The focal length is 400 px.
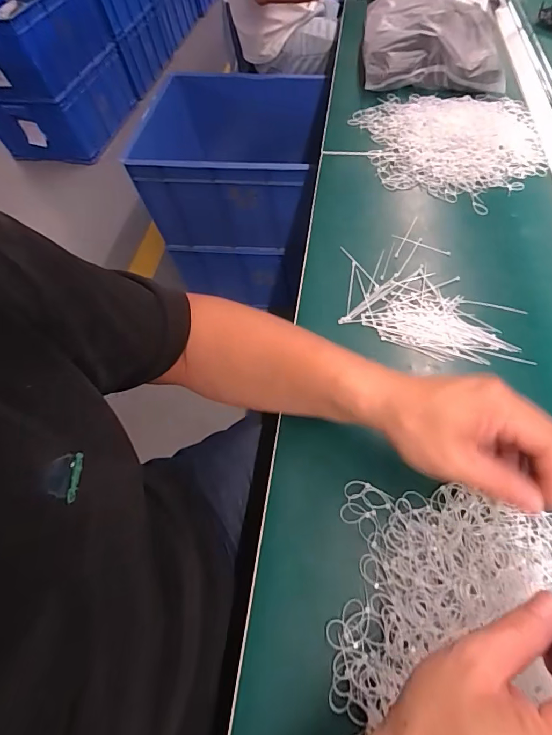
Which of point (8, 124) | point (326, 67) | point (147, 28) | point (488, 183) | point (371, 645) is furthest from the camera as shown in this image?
point (147, 28)

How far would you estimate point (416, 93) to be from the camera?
0.626 metres

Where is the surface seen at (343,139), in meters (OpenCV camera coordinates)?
(0.115, -0.381, 0.593)

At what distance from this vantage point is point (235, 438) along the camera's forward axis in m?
0.580

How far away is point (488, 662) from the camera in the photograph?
218mm

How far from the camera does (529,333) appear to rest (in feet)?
1.300

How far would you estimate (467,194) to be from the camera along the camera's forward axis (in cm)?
49.6

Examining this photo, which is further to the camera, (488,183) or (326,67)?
(326,67)

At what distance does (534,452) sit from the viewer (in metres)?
0.241

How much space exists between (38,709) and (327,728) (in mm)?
172

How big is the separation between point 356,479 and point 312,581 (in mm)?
82

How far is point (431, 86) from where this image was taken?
0.610 metres

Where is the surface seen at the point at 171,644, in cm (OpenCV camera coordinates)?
(-6.8, 19.1, 34.2)

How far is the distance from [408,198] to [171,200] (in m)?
0.657

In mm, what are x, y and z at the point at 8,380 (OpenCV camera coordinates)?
(-135, 1, 237)

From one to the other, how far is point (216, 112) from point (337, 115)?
0.903 m

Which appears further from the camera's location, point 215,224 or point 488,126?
point 215,224

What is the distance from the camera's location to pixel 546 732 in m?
0.189

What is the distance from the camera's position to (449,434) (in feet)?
0.822

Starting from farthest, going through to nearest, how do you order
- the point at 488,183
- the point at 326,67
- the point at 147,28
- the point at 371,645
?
1. the point at 147,28
2. the point at 326,67
3. the point at 488,183
4. the point at 371,645

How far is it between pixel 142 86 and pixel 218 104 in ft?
3.665

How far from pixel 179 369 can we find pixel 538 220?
0.486m

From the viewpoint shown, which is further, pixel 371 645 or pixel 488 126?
pixel 488 126
